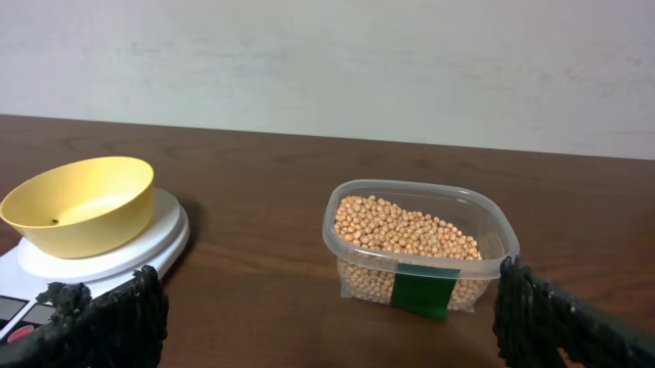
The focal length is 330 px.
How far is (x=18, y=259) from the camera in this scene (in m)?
0.292

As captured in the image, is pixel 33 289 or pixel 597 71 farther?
pixel 597 71

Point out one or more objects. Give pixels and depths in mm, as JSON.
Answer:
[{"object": "pale wall", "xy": [328, 61], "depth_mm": 546}, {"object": "green label", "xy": [422, 289], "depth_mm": 262}]

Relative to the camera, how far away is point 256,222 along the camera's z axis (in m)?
0.394

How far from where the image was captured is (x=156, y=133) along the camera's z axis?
62.1 centimetres

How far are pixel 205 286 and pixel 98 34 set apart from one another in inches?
20.60

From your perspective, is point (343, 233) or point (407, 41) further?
point (407, 41)

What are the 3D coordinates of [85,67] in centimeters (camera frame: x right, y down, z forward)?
(-44.2, -21.2, 60.7)

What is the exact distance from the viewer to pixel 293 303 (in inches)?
11.59

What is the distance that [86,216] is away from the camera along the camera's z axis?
321 mm

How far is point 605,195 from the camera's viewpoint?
44.9cm

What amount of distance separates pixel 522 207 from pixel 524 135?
205 millimetres

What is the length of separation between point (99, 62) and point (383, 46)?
1.666 feet

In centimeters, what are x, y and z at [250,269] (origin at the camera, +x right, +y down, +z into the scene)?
(-7.4, 8.6, 32.9)

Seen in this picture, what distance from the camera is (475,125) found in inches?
22.52

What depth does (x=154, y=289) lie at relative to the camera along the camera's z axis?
0.092m

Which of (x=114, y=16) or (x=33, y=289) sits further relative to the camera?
(x=114, y=16)

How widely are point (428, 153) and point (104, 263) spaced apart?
0.471m
